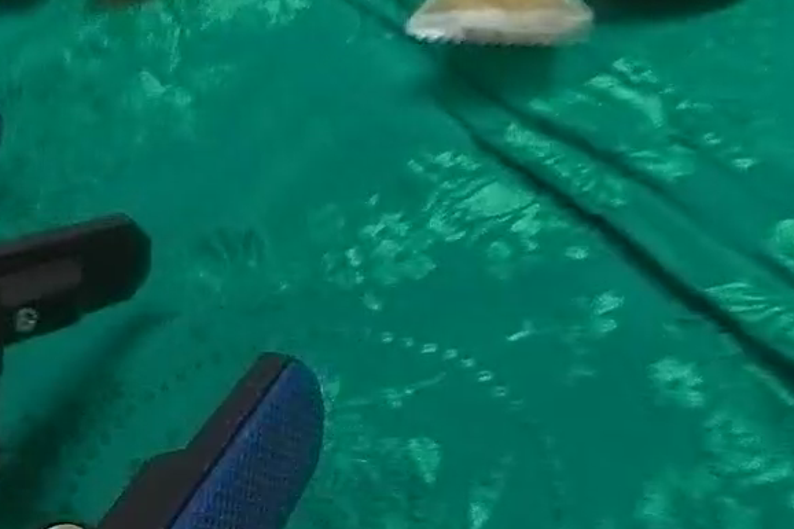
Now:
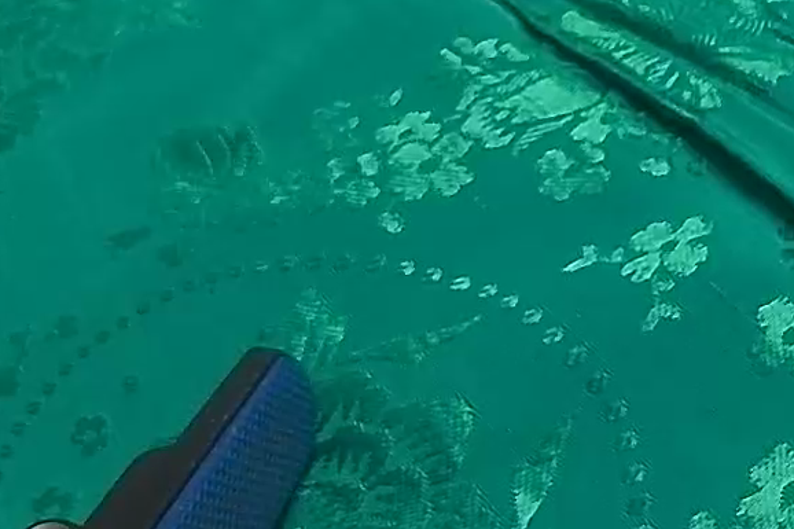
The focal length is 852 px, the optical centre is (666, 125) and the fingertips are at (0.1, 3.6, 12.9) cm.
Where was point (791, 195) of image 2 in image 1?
[678, 275]
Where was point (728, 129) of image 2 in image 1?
[633, 222]
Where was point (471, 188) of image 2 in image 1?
[434, 274]
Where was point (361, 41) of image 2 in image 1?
[342, 157]
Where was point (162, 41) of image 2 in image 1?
[177, 153]
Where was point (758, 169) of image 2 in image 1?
[654, 255]
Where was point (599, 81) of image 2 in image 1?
[534, 184]
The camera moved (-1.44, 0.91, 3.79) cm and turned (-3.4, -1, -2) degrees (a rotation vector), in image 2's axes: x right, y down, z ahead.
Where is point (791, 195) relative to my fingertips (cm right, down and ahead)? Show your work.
In image 1: (678, 275)
Lens distortion: small
Without the rotation = (678, 275) rotated by (3.4, 1, 2) degrees = (688, 224)
Shift in x = 688 - 791 = -103 px
Pixels from centre = 688 - 666 = 22 px
Depth = (focal length * move right - pixels from centre * move ahead) / shift = (852 * (-1.44) - 22 * 3.79) / (-103) = (-1226.88 - 83.38) / (-103) = -1310.26 / (-103) = 12.7 cm
Right of the camera = (x - centre x) * depth / focal length = (791 - 666) * 12.7 / 852 = 1.9 cm
Down from the camera = (y - centre y) * depth / focal length = (195 - 125) * 12.7 / 852 = 1.0 cm
Offset = (right, down, depth) - fingertips = (1.9, 1.0, 12.7) - (0.1, 3.6, 12.9) = (1.8, -2.6, -0.2) cm
Between the fingers? no
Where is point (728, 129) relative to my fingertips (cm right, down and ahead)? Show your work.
In image 1: (633, 222)
Lens distortion: small
Without the rotation = (633, 222) rotated by (3.4, 1, 2) degrees = (646, 170)
Shift in x = 646 - 728 = -82 px
Pixels from centre = 646 - 666 = -20 px
Depth = (focal length * move right - pixels from centre * move ahead) / shift = (852 * (-1.44) - (-20) * 3.79) / (-82) = (-1226.88 - (-75.8)) / (-82) = -1151.08 / (-82) = 14.0 cm
Right of the camera = (x - centre x) * depth / focal length = (728 - 666) * 14.0 / 852 = 1.0 cm
Down from the camera = (y - centre y) * depth / focal length = (129 - 125) * 14.0 / 852 = 0.1 cm
Offset = (right, down, depth) - fingertips = (1.0, 0.1, 14.0) - (0.1, 3.6, 12.9) = (0.9, -3.5, 1.1) cm
Between the fingers? no
